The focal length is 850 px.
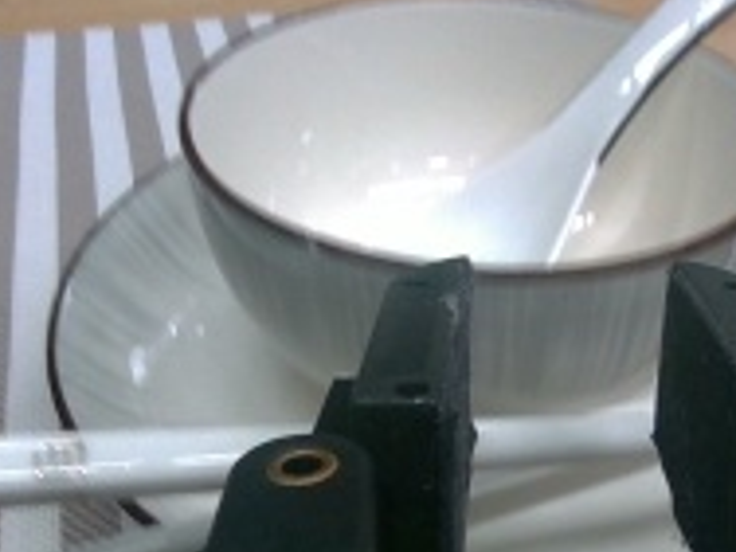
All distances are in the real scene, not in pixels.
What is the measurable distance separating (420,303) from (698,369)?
30 millimetres

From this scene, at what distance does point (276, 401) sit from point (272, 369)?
0.034 ft

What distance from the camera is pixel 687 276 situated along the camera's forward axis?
9.4 centimetres

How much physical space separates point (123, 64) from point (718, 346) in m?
0.320

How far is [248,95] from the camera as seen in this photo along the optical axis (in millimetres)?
183

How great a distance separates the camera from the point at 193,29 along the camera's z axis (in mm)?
388

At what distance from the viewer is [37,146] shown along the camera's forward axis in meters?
0.308

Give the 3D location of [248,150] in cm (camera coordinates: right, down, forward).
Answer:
(-2.4, -2.5, 18.0)

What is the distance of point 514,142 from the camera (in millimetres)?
211

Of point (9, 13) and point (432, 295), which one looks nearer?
point (432, 295)

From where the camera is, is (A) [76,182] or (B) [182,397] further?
(A) [76,182]

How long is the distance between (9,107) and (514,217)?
0.723ft

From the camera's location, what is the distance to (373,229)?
19.5cm

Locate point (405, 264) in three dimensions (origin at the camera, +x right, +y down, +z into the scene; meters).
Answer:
(0.006, -0.002, 0.122)

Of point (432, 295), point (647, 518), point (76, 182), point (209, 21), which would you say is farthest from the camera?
point (209, 21)

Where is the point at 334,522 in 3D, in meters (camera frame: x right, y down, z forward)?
(-0.002, 0.018, 0.064)

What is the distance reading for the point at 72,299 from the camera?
188 mm

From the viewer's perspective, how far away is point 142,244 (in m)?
0.213

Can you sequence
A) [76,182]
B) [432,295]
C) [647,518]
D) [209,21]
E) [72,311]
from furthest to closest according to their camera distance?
1. [209,21]
2. [76,182]
3. [72,311]
4. [647,518]
5. [432,295]

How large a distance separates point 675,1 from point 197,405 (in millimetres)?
140

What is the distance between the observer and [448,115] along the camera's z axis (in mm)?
209

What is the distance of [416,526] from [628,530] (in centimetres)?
10.3
